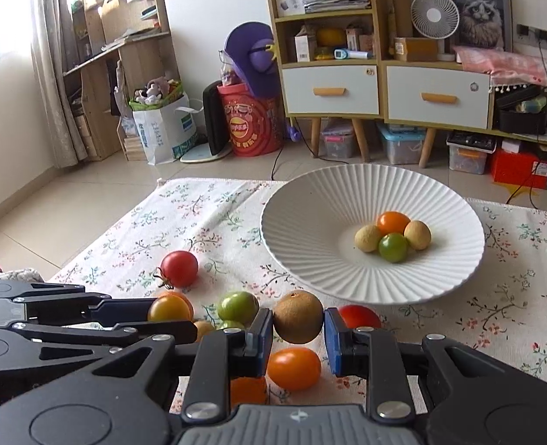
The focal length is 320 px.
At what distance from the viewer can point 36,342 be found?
108 millimetres

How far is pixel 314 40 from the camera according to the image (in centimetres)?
107.5

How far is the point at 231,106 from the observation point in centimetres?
134.5

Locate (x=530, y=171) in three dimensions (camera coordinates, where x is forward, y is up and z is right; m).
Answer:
(0.864, 0.195, 0.893)

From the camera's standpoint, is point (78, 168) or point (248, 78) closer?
point (248, 78)

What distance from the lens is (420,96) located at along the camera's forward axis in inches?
37.24

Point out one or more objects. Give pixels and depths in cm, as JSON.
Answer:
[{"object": "white ribbed bowl", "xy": [313, 232], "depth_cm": 31.0}, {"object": "round brown fruit", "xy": [298, 316], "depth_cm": 12.9}, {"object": "orange tomato", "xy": [294, 368], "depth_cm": 19.1}]

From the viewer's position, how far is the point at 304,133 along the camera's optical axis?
1.318 m

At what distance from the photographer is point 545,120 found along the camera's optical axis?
743 millimetres

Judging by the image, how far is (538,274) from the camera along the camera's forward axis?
0.758 feet

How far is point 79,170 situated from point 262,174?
5.005 feet

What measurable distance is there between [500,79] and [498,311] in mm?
933

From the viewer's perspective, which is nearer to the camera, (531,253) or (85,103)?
(531,253)

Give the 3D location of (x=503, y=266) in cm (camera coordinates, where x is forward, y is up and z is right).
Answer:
(25.4, -4.0, 22.2)

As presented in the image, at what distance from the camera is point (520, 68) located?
72.9 centimetres

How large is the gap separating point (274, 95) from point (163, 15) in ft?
3.017

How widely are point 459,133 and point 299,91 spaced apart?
23.94 inches

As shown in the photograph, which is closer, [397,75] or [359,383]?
[359,383]
